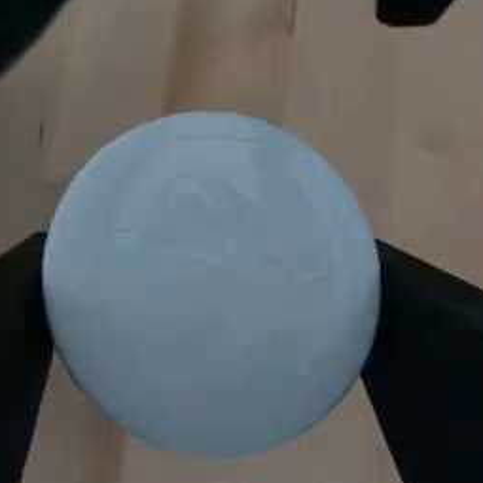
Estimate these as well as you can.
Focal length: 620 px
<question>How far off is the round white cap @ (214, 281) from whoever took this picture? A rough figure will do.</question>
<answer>85 millimetres.</answer>
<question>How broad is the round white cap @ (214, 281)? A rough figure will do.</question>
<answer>49 millimetres.</answer>
